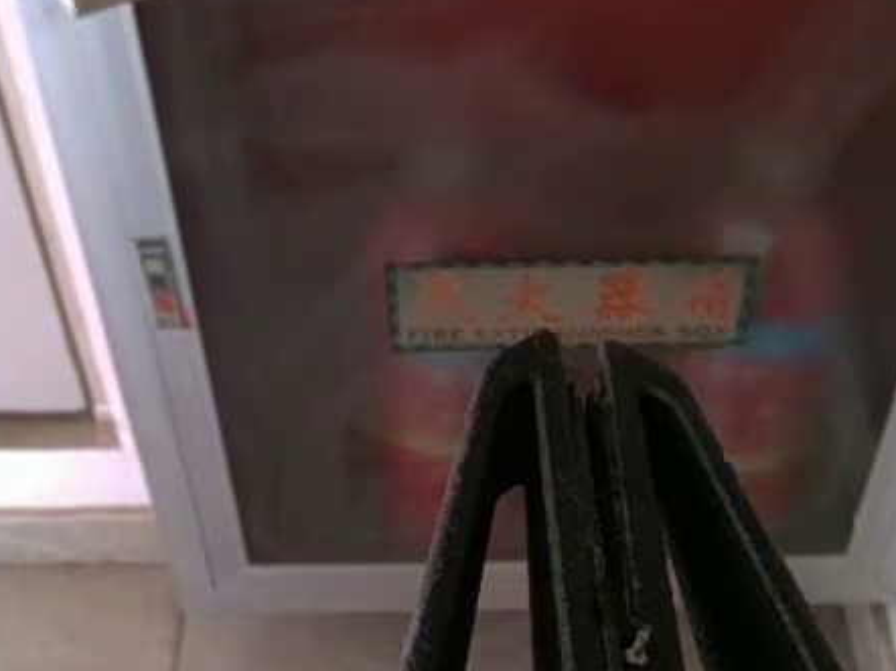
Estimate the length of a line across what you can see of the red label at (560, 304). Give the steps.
Real span ≈ 28.3 cm
Edge pixels: (388, 308), (755, 300)
Span in the image = √((755 - 388)² + (308 - 300)²) = 367 px
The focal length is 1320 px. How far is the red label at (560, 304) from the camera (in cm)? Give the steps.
Depth = focal length × real span / span in the image = 1320 × 28.3 / 367 = 101.8 cm
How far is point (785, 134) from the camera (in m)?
0.910
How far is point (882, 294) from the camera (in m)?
1.017
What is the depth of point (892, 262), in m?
0.993
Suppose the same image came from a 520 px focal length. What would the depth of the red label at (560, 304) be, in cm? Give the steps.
Depth = focal length × real span / span in the image = 520 × 28.3 / 367 = 40.1 cm
